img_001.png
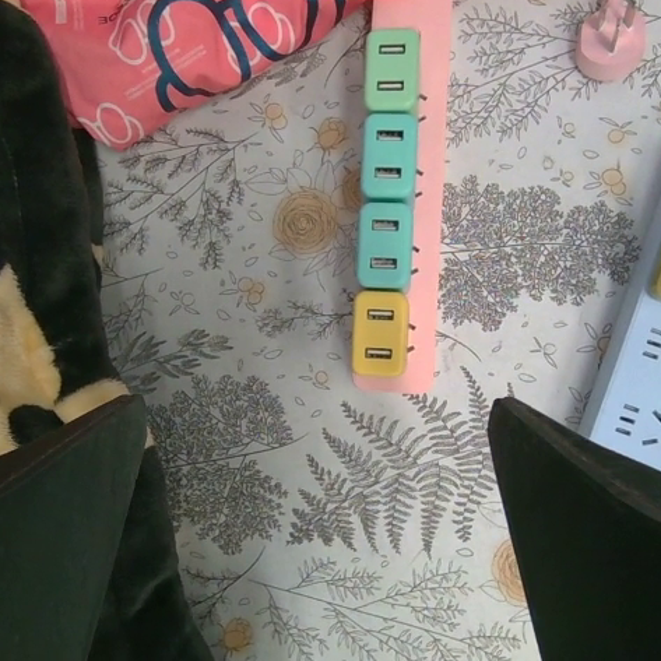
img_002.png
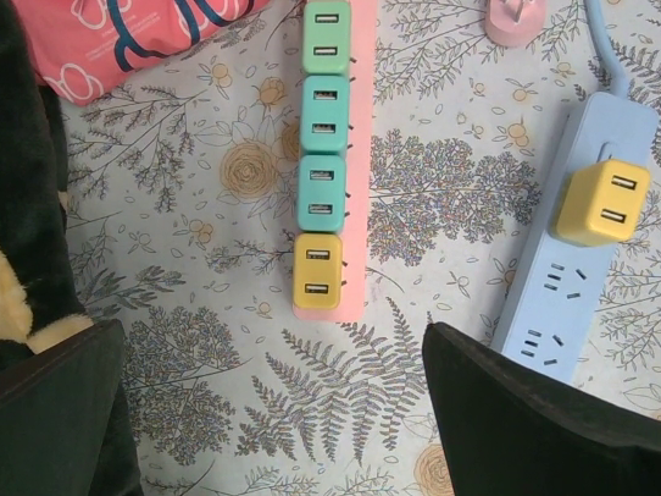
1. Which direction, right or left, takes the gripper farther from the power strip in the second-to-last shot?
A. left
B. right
A
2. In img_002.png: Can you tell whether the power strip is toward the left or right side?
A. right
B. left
A
